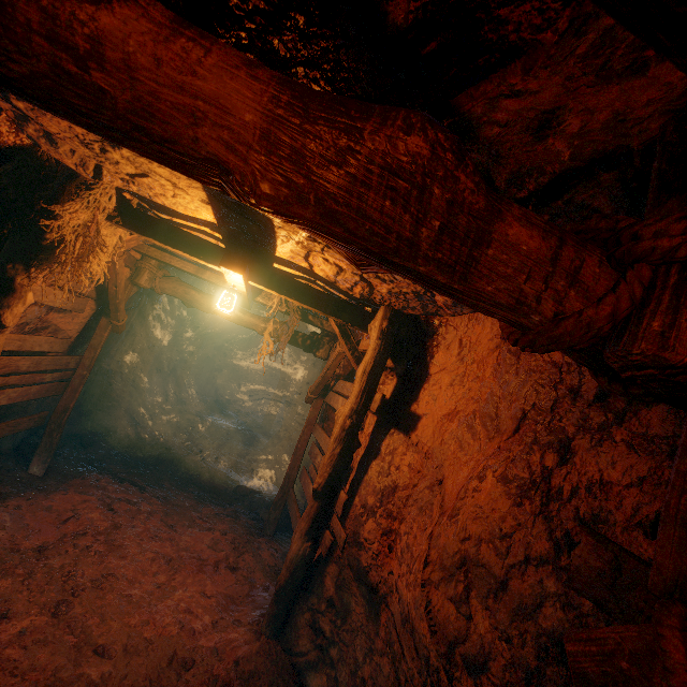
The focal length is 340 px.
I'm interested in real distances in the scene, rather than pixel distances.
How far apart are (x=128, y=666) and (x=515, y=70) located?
211 inches

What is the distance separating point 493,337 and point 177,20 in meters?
3.31

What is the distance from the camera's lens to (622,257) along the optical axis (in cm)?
102

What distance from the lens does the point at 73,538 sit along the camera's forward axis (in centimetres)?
471

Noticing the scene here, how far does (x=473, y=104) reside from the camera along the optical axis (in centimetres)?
140

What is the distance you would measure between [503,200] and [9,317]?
4.82 meters

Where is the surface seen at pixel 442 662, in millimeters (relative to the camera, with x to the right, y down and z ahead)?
(667, 2144, 2307)

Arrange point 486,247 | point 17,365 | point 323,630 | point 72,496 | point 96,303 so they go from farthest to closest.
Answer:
point 96,303 > point 72,496 > point 17,365 > point 323,630 > point 486,247

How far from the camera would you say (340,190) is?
0.88m

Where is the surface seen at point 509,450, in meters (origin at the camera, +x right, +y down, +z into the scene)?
(1.26, 0.81, 2.60)

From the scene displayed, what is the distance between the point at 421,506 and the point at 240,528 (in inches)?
172

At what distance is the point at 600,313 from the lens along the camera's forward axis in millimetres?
1012

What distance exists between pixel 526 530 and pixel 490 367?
5.02 feet

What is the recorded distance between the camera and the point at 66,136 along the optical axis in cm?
311

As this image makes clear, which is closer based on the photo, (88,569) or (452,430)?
(452,430)

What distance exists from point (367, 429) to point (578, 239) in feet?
13.7

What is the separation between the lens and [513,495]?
237cm

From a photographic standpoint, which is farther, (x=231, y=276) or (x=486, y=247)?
(x=231, y=276)

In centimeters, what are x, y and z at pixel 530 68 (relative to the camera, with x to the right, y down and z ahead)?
(66, -97, 121)

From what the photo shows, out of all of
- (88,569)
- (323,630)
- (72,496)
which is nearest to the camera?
(323,630)

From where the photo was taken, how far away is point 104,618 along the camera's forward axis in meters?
3.75

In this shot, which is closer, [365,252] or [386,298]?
[365,252]

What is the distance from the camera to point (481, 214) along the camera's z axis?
0.94m
